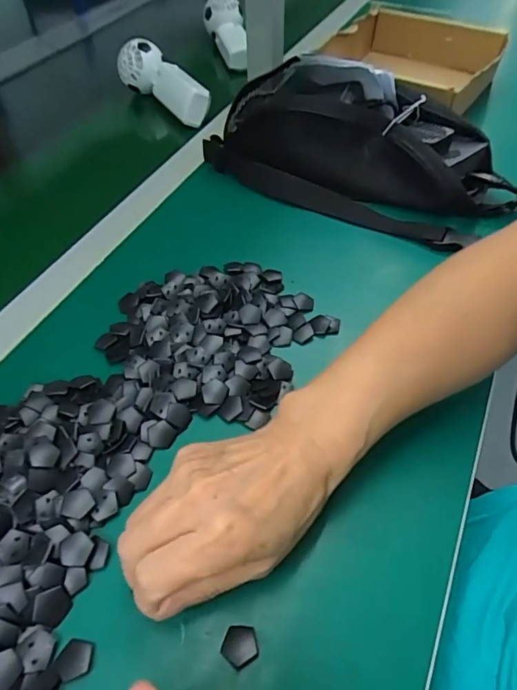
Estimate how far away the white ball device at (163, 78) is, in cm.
59.6
